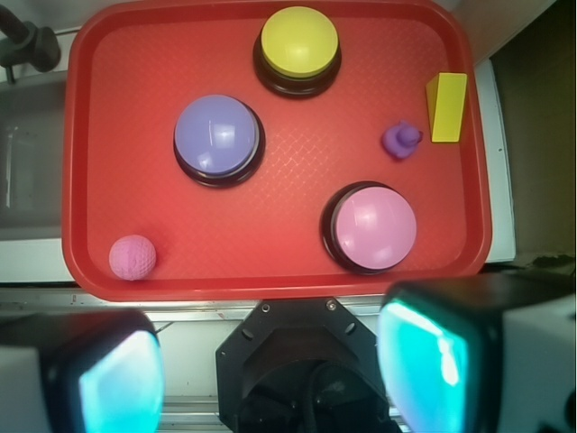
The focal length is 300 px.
In camera coordinates, the point at (370, 137) has a depth of 12 inches.
From where the picture was taken, the point at (316, 102) is about 12 inches away.
The point at (298, 119) has a depth from the camera of 12 inches.
The depth of the point at (141, 195) is 12 inches.
The z-distance from the camera to the point at (236, 238) is 12 inches.
